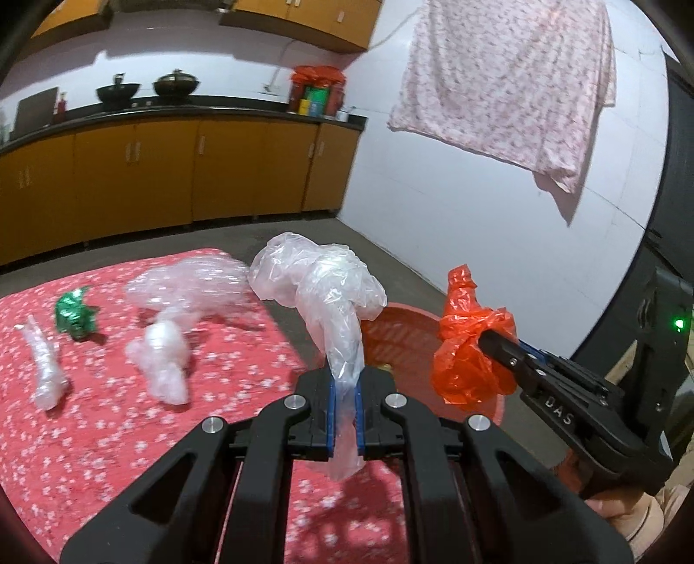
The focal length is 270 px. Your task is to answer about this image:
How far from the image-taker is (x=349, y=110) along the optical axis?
174.0cm

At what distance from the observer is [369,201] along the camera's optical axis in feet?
5.904

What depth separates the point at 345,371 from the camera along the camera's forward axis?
10.1 cm

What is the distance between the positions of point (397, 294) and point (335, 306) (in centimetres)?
129.8

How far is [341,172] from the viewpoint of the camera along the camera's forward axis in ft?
5.979

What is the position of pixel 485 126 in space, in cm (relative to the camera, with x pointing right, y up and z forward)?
(70.7, 80.0, 105.6)

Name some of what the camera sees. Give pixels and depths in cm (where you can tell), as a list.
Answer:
- larger bubbly clear sheet (190,282)
- crumpled clear plastic bag (320,286)
- red basin (407,317): 42.2 cm
- green foil wrapper (73,315)
- tabletop (108,456)
- hanging floral cloth (507,83): 87.2 cm

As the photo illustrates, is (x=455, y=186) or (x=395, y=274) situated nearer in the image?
(x=455, y=186)

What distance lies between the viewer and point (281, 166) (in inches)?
60.21

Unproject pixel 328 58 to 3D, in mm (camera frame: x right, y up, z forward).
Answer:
(-145, 1866, 1631)

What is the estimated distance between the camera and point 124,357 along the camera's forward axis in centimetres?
20.8

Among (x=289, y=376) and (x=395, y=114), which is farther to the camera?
(x=395, y=114)

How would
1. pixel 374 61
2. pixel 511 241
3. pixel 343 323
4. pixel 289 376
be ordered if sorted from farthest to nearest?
pixel 374 61
pixel 511 241
pixel 289 376
pixel 343 323

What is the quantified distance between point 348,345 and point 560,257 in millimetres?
1286

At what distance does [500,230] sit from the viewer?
115.1cm

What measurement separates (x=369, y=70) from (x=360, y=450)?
216.7cm

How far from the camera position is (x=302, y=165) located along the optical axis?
5.304 feet

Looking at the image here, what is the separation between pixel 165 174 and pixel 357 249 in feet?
4.123
